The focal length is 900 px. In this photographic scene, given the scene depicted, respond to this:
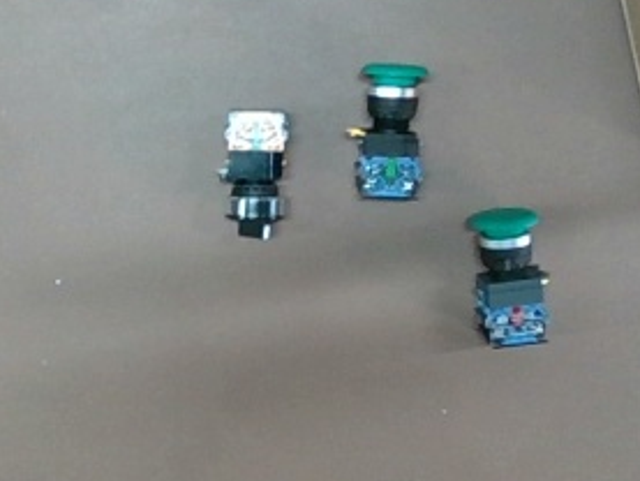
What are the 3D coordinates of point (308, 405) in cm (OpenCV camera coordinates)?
(-0.9, 10.4, 58.0)

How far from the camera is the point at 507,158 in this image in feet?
1.843

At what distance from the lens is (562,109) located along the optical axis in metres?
0.559

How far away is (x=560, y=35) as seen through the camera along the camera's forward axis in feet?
1.810

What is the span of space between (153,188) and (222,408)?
0.148m

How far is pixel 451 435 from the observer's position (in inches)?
23.22

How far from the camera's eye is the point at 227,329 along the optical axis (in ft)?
1.863

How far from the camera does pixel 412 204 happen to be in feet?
1.845

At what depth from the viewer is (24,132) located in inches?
21.15

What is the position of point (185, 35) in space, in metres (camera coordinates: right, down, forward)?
(-0.082, -0.125, 0.535)

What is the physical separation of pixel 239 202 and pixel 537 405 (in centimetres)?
22.6

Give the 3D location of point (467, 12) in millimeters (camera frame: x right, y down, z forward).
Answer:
(86, -136, 545)

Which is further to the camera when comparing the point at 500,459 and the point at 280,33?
the point at 500,459

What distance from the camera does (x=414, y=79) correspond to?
0.527 m

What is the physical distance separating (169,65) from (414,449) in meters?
0.286

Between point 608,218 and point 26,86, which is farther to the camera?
point 608,218

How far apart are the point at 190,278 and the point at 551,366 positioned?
22.9cm

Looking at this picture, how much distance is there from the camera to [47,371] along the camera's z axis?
565mm

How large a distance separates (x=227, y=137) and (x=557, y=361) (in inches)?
9.74

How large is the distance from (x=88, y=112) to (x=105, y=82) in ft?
0.070

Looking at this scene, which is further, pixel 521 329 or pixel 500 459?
pixel 500 459
